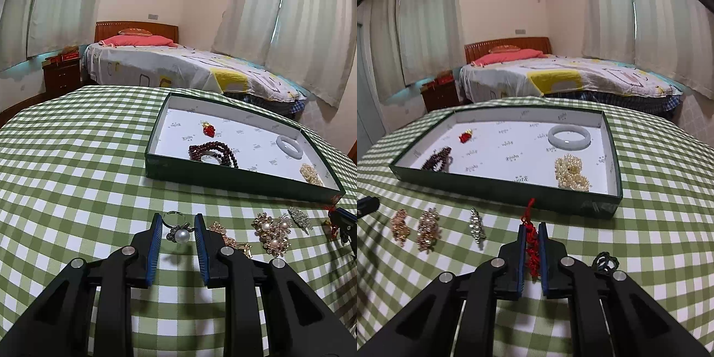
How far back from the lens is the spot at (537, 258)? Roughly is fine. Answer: 12 cm
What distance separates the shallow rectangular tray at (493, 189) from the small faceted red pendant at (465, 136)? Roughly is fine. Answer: 18 cm
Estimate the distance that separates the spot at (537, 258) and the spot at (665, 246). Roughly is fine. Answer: 13 cm
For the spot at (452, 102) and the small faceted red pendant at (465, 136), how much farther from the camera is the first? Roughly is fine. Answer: 153 cm
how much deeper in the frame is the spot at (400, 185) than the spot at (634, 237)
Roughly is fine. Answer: 8 cm
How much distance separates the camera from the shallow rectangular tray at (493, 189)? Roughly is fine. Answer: 16 cm
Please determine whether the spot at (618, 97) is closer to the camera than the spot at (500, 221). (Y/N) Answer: N
